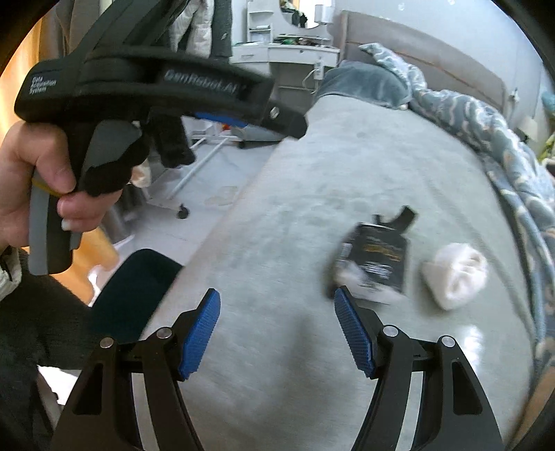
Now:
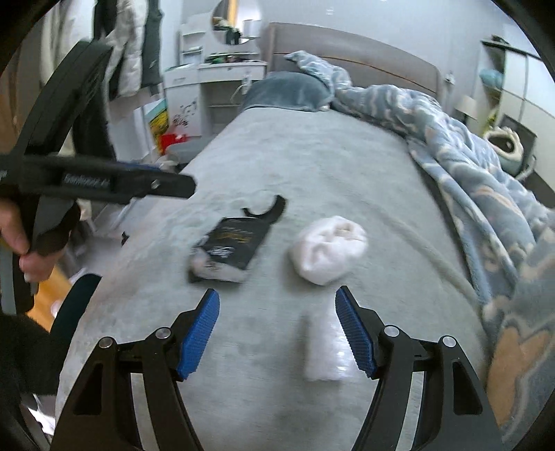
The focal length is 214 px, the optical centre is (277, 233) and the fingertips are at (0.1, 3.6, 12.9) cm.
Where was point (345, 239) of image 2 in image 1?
[476, 270]
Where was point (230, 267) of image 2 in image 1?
[391, 290]
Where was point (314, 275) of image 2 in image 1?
[452, 303]
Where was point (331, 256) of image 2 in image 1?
[469, 287]
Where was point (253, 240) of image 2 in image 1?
[402, 259]
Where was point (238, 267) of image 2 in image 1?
[396, 290]
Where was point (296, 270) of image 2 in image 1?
[432, 294]
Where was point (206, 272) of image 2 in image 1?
[359, 292]
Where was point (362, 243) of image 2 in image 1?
[485, 275]
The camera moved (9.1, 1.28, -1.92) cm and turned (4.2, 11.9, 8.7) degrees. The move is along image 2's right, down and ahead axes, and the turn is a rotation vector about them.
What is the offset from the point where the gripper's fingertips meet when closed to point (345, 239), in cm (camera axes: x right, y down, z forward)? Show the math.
Same point in image 1: (476, 270)
Lens distortion: too large to triangulate
Depth by eye ≈ 17.1 cm
Right of the camera ≈ 5.7 cm
Down from the camera ≈ 0.5 cm
From the fingertips = (right, down, depth) − fingertips = (5.7, 0.5, 17.1) − (0.1, 3.6, 12.9) = (5.6, -3.1, 4.2) cm
Between the fingers? no
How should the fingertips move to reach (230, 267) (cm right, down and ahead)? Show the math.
Same point in image 1: (391, 290)
Lens distortion: too large to triangulate
Depth by eye ≈ 15.7 cm
Right of the camera = (x − centre x) × depth ÷ focal length = (230 − 277) × 15.7 ÷ 214 = -3.4 cm
Down from the camera = (y − centre y) × depth ÷ focal length = (267 − 233) × 15.7 ÷ 214 = 2.5 cm
From the fingertips = (right, down, depth) − fingertips = (-3.4, 2.5, 15.7) − (0.1, 3.6, 12.9) = (-3.5, -1.1, 2.8) cm
Between the fingers? no
